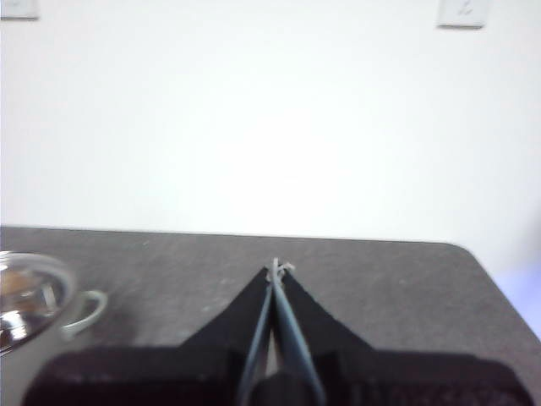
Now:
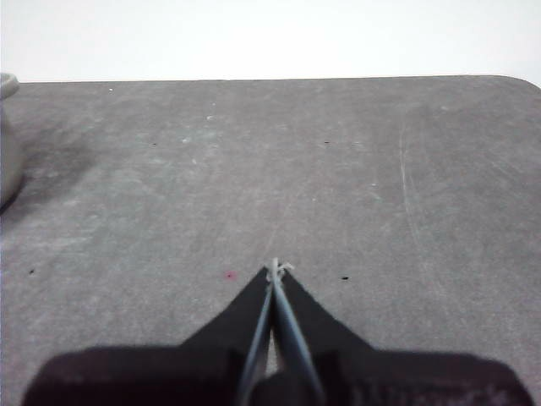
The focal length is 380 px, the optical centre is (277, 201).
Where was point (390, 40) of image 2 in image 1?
[365, 214]
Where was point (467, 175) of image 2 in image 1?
hidden
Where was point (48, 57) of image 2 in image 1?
[99, 213]
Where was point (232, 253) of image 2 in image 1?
out of view
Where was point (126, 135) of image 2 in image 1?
[163, 300]
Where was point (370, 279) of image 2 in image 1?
out of view
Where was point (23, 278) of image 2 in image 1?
out of view
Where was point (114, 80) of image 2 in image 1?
[149, 231]
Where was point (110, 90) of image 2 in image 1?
[146, 243]
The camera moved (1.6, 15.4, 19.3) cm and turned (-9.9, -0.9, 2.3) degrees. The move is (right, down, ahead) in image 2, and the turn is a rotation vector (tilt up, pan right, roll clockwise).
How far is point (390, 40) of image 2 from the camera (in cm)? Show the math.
Same point in image 1: (365, 214)
Lens distortion: small
Corrected for the turn = (365, 214) rotated by (9.9, 0.9, -2.3) degrees = (371, 144)
Disparity in y = 144 − 40 = 104 px
Pixels from centre = 144 − 201 = -57 px
Depth = (focal length × move down − pixels from centre × move ahead) ÷ disparity = (380 × 15.4 − (-57) × 19.3) ÷ 104 = (5852 − (-1100.1)) ÷ 104 = 6952.1 ÷ 104 = 66.8 cm
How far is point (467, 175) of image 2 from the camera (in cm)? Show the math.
Same point in image 1: hidden, so can't triangulate
Estimated depth ≈ 40.9 cm
